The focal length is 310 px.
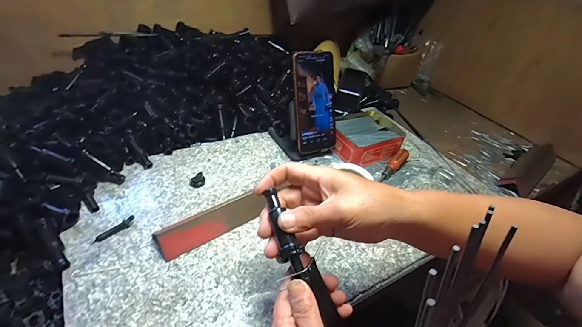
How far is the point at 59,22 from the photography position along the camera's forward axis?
1.808 ft

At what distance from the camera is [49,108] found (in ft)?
1.593

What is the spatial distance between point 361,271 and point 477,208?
16.6cm

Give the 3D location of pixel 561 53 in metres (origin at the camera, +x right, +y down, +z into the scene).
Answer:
(0.587, -0.239, 0.665)

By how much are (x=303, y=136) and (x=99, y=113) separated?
1.085ft

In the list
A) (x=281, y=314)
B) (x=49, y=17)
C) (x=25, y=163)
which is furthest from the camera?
(x=49, y=17)

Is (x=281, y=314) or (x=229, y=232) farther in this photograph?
(x=229, y=232)

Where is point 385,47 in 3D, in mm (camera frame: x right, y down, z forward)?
(247, -305, 803)

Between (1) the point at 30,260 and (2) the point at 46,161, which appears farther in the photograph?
(2) the point at 46,161

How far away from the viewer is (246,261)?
383 mm

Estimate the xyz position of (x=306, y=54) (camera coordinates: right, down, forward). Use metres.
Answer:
(0.025, -0.180, 0.508)

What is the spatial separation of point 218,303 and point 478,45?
2.861ft

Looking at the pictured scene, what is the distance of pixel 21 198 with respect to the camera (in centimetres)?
38.6

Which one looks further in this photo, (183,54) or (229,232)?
(183,54)

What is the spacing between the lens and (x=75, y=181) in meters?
0.418

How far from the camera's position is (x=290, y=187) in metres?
0.305

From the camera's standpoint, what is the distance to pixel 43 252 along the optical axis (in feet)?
1.160

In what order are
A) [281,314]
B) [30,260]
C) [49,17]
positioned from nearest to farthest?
[281,314], [30,260], [49,17]

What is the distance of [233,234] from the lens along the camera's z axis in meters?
0.412

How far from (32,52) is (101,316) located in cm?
51.7

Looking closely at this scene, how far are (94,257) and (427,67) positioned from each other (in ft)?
3.107

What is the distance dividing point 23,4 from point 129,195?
39.4cm

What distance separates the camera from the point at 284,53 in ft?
2.461
